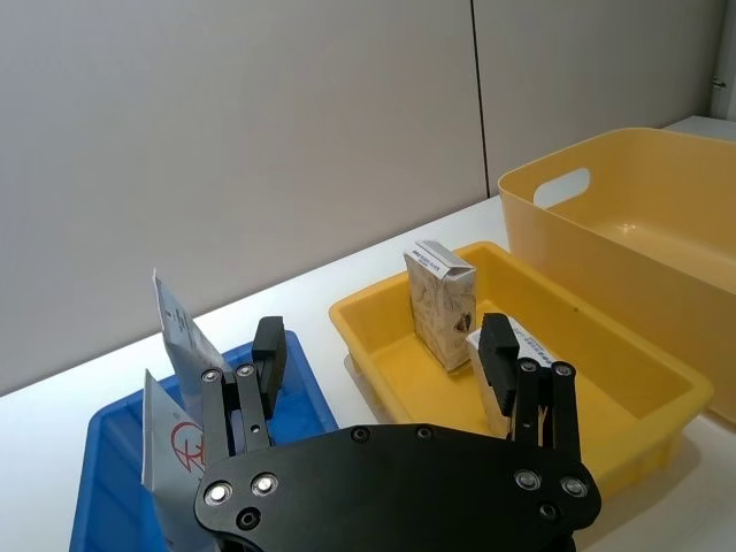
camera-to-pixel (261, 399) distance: 14.8 cm
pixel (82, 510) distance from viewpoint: 32.5 cm
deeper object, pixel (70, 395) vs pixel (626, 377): Pixel (70, 395)
